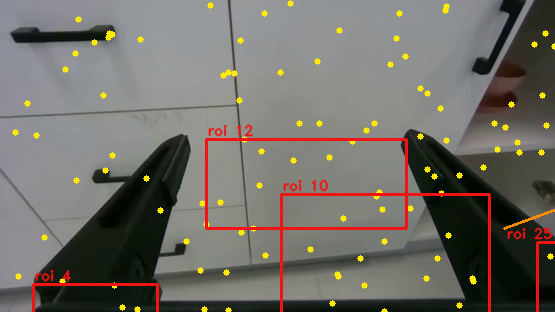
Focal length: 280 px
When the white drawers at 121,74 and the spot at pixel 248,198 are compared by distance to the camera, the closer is the white drawers at 121,74.
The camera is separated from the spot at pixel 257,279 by 76 cm.
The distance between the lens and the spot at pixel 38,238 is 56 cm.
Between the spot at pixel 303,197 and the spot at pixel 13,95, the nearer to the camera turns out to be the spot at pixel 13,95.
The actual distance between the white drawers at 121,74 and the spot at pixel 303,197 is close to 36 cm.
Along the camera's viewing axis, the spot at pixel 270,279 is 76 cm out.
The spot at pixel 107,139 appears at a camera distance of 43 cm.
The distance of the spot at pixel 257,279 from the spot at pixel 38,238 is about 48 cm.
